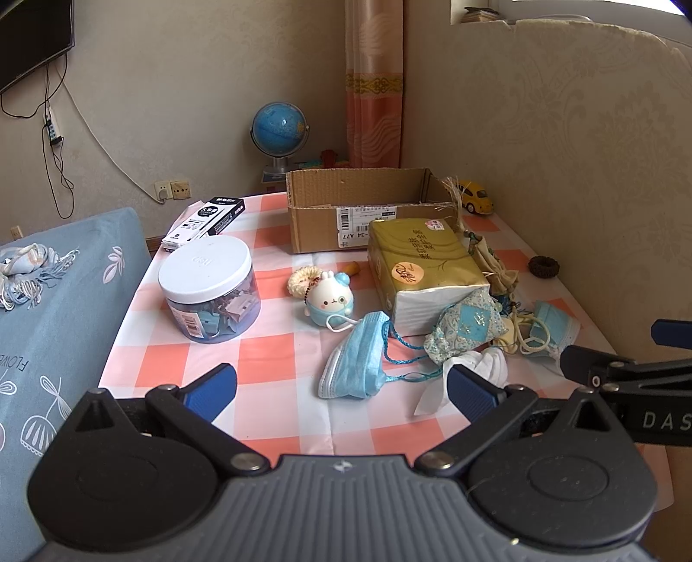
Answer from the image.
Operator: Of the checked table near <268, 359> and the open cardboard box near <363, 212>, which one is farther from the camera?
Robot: The open cardboard box.
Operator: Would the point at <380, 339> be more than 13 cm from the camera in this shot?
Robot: Yes.
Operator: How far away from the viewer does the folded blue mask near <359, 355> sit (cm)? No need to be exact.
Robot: 26 cm.
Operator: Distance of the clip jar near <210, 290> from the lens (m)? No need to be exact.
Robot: 0.27 m.
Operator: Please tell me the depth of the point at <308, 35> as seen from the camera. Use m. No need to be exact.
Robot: 0.97 m.
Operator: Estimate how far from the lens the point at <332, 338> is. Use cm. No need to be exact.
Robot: 31 cm.
